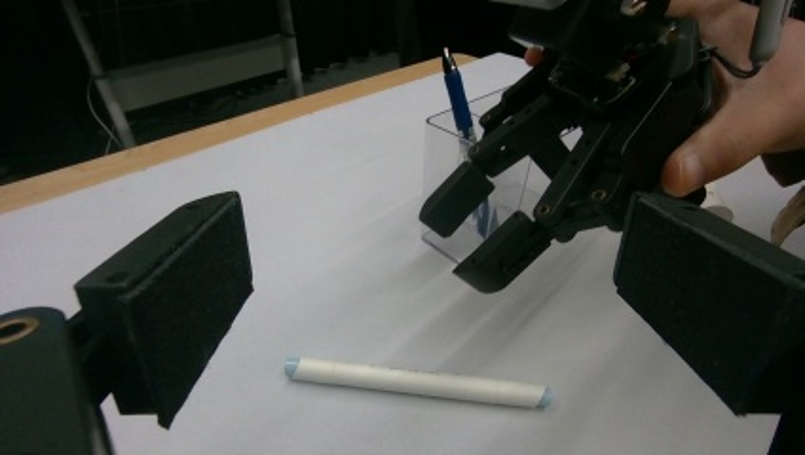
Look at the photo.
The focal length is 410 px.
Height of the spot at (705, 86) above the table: 6 inches
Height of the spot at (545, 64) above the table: 6 inches
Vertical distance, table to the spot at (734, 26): 7 inches
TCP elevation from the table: 6 inches
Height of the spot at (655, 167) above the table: 5 inches
